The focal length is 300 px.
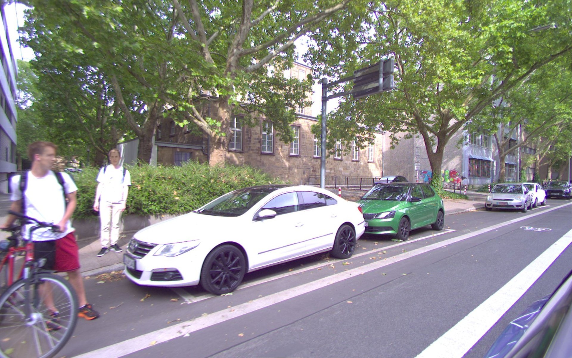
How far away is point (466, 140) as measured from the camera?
113ft

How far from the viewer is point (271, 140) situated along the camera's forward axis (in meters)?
29.7

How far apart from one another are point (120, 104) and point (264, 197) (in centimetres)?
1476

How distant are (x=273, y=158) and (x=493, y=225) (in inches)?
843

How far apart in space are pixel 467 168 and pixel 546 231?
29608 millimetres

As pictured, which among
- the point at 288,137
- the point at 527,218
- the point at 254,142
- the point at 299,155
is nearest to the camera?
the point at 527,218

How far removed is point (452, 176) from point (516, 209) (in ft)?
72.7

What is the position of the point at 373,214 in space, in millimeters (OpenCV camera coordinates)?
(2278, 945, 7402)

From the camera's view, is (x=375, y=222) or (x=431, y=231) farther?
(x=431, y=231)

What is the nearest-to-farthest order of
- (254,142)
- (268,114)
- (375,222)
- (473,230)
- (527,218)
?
(375,222), (473,230), (527,218), (268,114), (254,142)

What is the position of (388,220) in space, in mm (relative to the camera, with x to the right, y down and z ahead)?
(2607, 1072, 7281)

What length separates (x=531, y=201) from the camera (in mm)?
15205

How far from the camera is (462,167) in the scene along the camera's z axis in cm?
3479

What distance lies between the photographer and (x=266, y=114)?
2403 cm

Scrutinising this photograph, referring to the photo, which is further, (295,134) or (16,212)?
(295,134)

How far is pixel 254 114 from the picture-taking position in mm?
27750

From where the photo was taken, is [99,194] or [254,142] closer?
[99,194]

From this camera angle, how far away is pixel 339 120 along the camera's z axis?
2118cm

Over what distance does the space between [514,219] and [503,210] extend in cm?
474

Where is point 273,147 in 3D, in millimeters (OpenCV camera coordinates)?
(-867, -2685, 29403)

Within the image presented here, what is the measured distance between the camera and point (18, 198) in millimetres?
2929

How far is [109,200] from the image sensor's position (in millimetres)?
5570

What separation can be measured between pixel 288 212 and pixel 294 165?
86.5 feet
